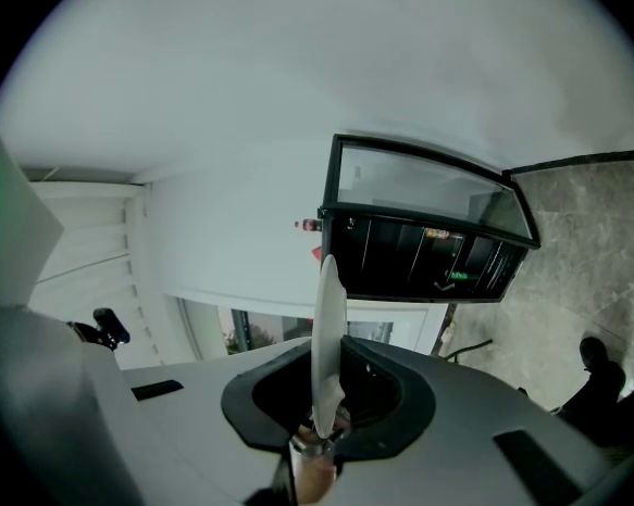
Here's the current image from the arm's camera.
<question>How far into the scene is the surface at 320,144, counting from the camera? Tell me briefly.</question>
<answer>Measured from the camera, the surface at 320,144 is 27.9 in away.</answer>
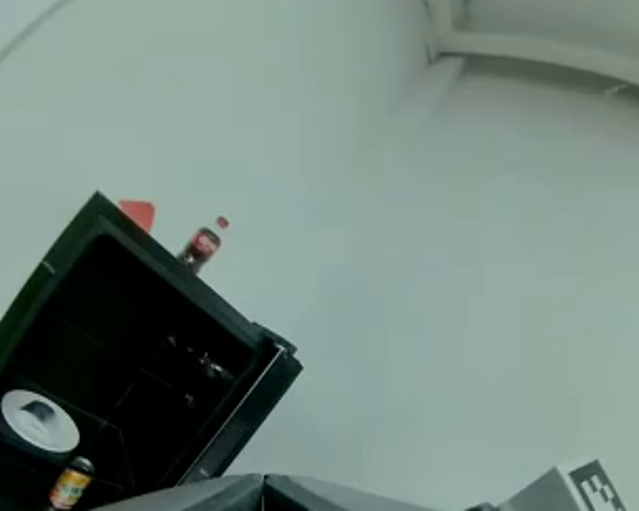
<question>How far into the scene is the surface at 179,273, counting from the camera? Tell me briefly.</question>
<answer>Measured from the camera, the surface at 179,273 is 15.0 in away.</answer>
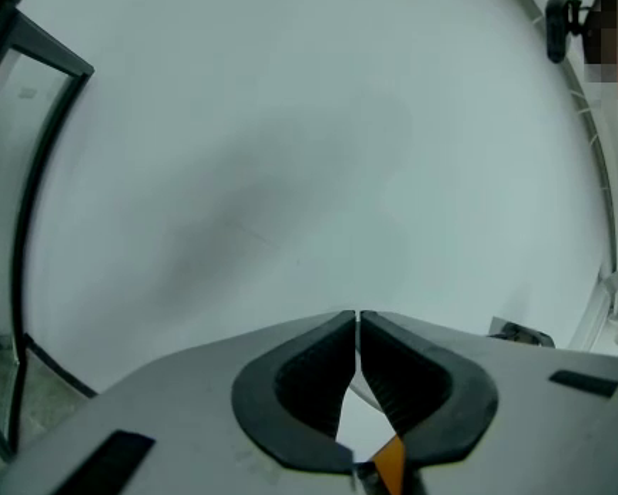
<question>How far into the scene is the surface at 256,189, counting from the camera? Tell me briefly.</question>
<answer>Measured from the camera, the surface at 256,189 is 18.3 in away.</answer>
